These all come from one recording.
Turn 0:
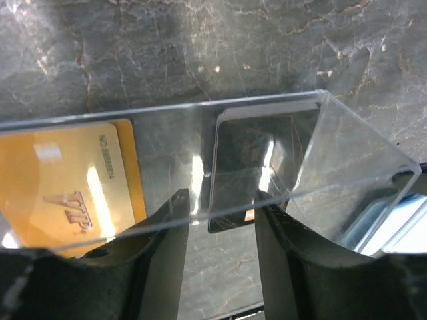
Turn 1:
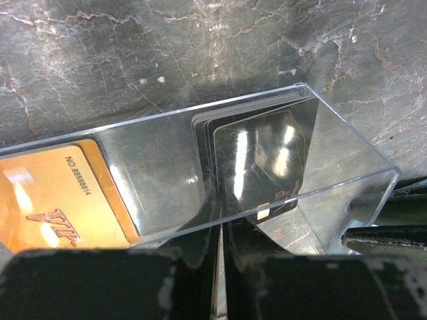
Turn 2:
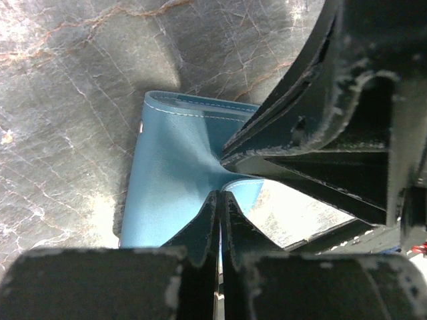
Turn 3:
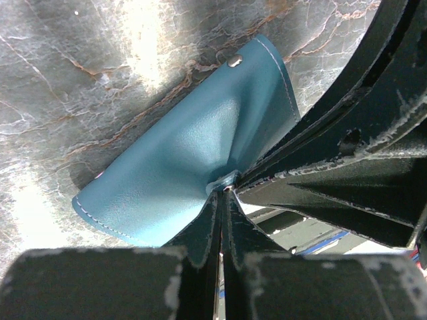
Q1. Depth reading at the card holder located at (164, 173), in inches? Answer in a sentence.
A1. The image puts the card holder located at (164, 173) at a depth of 5.1 inches.

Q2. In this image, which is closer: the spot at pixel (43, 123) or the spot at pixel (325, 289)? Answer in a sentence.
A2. In the comparison between the spot at pixel (43, 123) and the spot at pixel (325, 289), the closer to the camera is the spot at pixel (325, 289).

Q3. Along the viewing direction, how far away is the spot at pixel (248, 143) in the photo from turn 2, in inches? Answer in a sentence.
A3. The distance from the camera to the spot at pixel (248, 143) in the photo from turn 2 comes out to 4.5 inches.

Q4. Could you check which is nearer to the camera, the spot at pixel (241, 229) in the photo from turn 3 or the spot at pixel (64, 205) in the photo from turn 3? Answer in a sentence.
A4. Of the spot at pixel (241, 229) in the photo from turn 3 and the spot at pixel (64, 205) in the photo from turn 3, the lower depth value goes to the spot at pixel (241, 229) in the photo from turn 3.

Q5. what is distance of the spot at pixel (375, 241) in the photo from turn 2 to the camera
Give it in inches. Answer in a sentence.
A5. Seen from the camera, the spot at pixel (375, 241) in the photo from turn 2 lies at a depth of 12.7 inches.

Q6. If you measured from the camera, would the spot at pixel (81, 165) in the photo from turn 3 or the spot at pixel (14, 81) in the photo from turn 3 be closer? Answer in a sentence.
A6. Between the spot at pixel (81, 165) in the photo from turn 3 and the spot at pixel (14, 81) in the photo from turn 3, the lens is nearest to the spot at pixel (14, 81) in the photo from turn 3.

